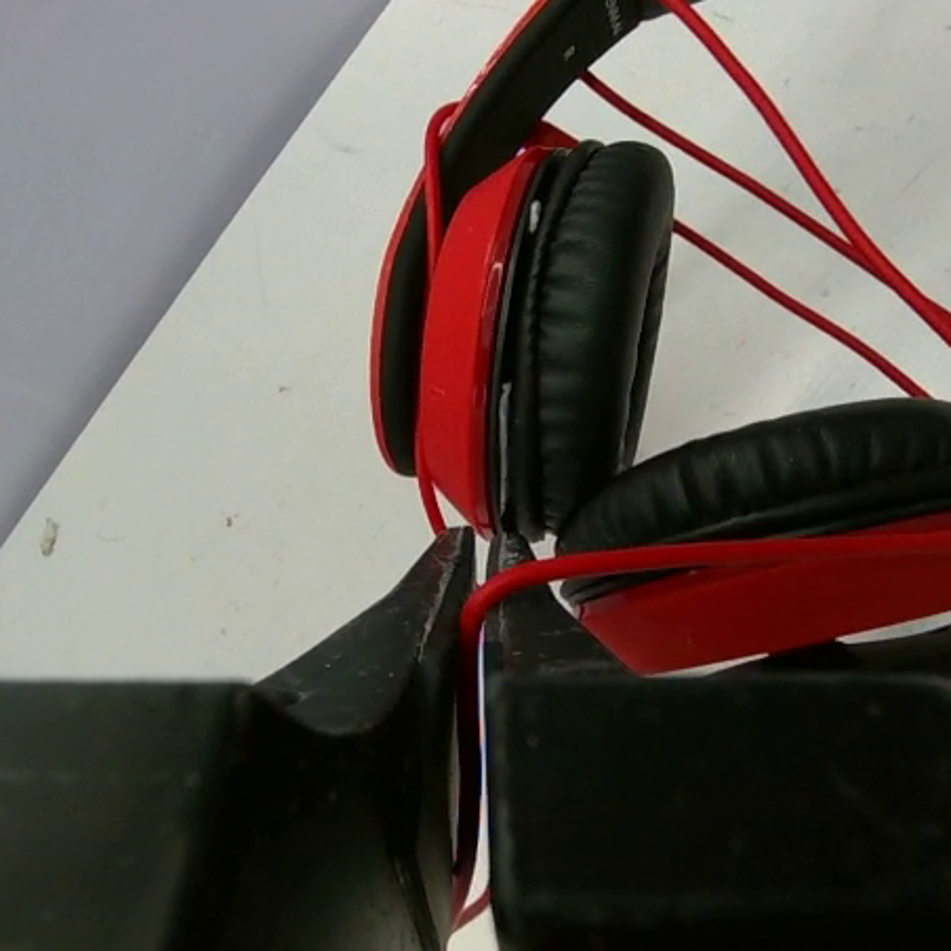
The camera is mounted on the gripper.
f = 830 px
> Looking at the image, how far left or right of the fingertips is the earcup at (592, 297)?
Right 20 millimetres
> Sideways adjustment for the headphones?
Right 6 millimetres
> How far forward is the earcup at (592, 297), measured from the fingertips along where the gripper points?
41 millimetres
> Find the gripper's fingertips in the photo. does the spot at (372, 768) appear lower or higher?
Lower
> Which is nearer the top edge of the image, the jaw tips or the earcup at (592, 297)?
The earcup at (592, 297)
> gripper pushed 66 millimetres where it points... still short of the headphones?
No
